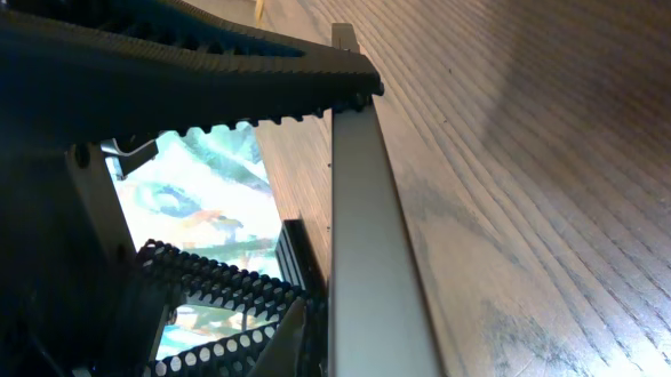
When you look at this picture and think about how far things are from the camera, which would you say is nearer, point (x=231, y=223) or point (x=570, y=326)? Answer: point (x=570, y=326)
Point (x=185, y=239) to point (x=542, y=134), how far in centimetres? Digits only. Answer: 94.0
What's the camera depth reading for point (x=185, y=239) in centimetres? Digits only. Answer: 95.5
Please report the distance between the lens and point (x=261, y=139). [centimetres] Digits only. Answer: 61.9
